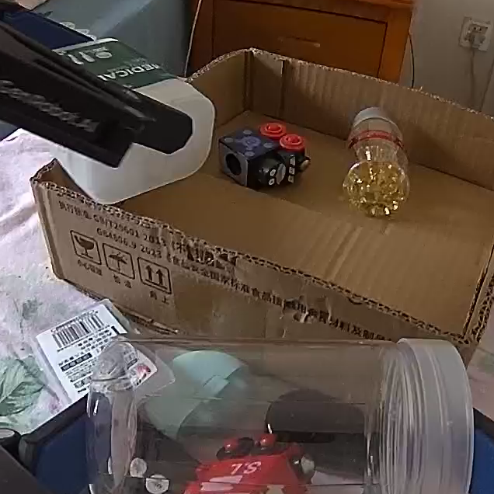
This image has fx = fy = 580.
**Question:** How broad is the bottle @ (377, 182)? In centimetres, please. Roughly is fine.
**Answer:** 4

**Question:** Of the wooden nightstand @ (308, 9) and the bottle @ (377, 182), which lies nearer to the camera?
**Answer:** bottle

